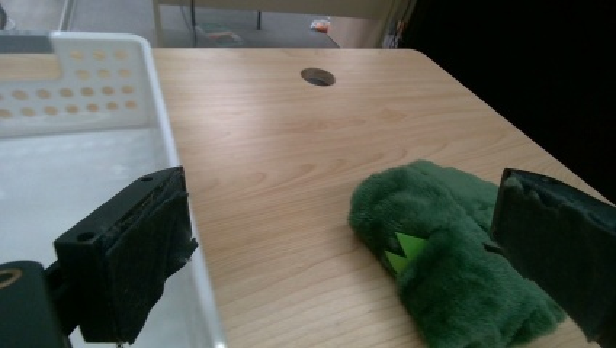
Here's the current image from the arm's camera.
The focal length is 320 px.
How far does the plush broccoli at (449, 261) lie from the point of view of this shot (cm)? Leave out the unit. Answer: 19.6
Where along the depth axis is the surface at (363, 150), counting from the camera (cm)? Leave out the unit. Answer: 34.4
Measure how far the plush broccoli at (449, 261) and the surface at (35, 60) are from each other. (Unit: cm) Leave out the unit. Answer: 35.4
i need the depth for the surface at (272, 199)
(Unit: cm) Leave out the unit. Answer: 27.1
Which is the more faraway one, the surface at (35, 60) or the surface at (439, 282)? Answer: surface at (35, 60)
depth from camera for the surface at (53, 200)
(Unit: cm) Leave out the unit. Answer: 22.8
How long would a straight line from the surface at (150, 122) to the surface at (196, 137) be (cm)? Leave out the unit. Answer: 4.4
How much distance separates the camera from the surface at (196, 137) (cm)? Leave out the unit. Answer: 30.7
